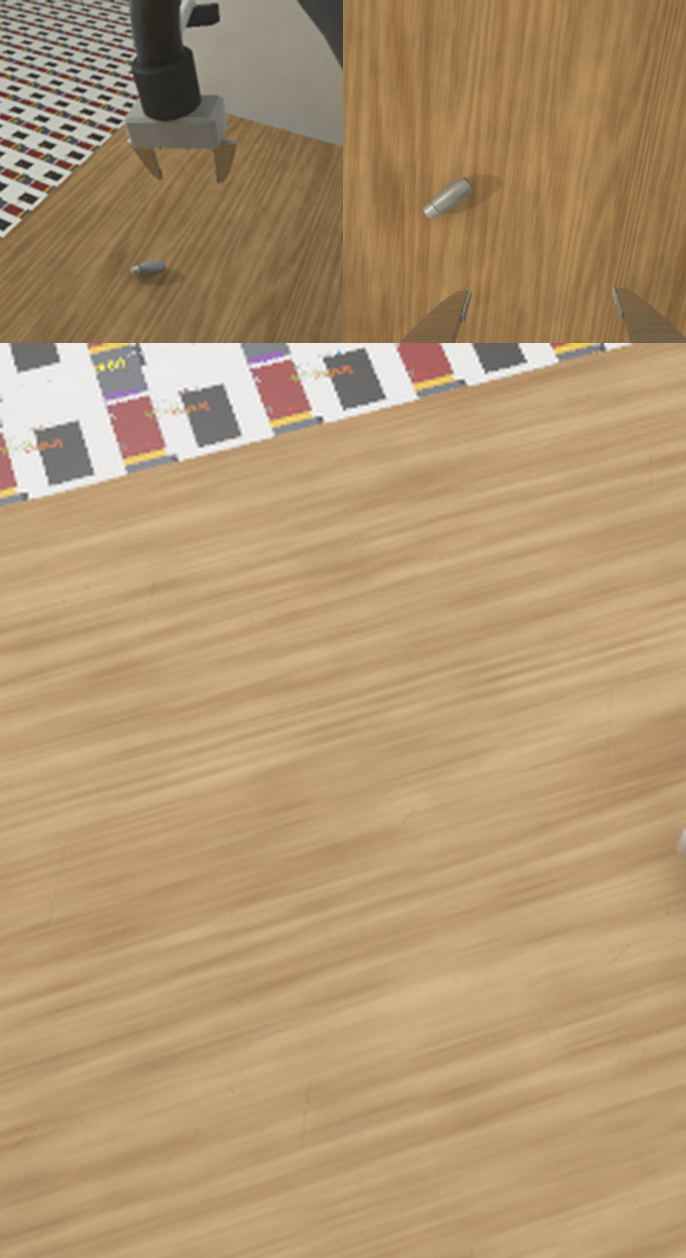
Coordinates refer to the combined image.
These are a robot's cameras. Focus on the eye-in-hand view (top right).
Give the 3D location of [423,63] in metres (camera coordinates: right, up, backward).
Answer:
(-0.085, 0.102, -0.324)

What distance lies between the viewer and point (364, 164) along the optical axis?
0.341 metres

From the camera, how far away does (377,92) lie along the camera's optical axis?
325mm

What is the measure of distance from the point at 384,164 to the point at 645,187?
0.953 feet

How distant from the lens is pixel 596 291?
1.393 feet

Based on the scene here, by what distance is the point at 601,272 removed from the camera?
1.374ft

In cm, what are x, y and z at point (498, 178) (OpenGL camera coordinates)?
(-1.6, -0.7, -36.6)

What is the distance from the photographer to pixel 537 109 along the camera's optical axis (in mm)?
352

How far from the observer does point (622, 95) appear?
36.2 cm

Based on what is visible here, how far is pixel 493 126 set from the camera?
35.0cm

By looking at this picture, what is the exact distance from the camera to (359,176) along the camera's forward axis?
1.127 feet

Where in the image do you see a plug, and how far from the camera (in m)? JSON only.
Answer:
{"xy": [448, 197], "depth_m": 0.341}
